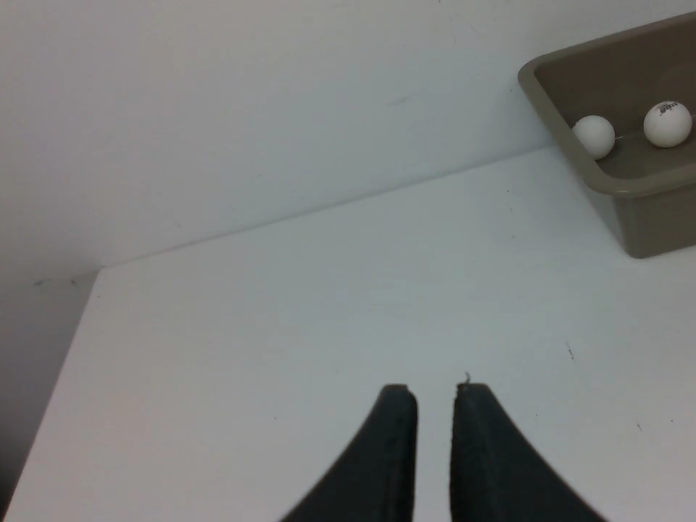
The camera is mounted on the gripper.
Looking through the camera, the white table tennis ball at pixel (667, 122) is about 22 in away.
